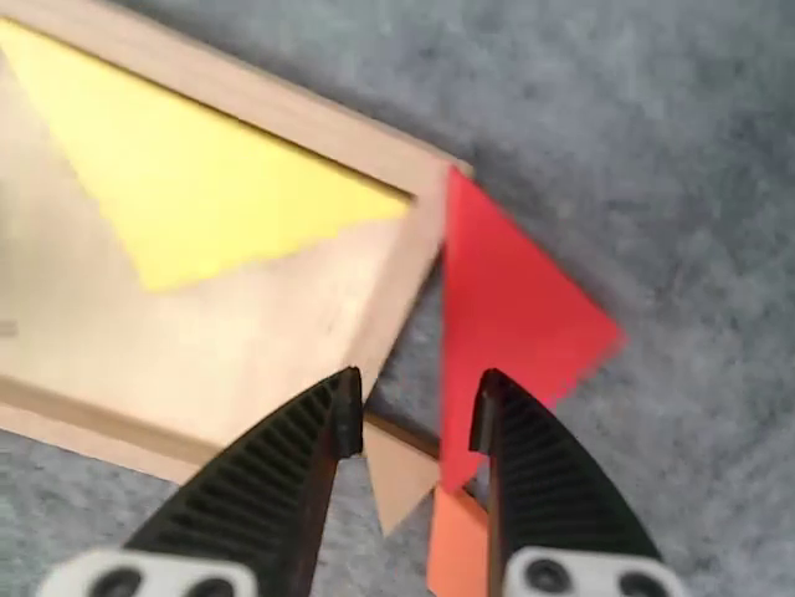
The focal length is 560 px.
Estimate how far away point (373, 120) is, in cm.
13.7
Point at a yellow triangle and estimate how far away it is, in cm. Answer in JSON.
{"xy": [203, 193], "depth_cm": 14.3}
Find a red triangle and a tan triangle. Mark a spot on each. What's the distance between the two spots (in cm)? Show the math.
Red triangle: pixel (517, 317), depth ≈ 15.6 cm
Tan triangle: pixel (404, 473), depth ≈ 17.5 cm
Gap across the image ≈ 5.8 cm
Depth gap = 17.5 - 15.6 = 1.9 cm
Straight-line distance = √(gap across the image² + depth gap²) = √(5.8² + 1.9²) = 6.1 cm
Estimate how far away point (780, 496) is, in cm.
18.8
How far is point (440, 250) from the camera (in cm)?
15.1
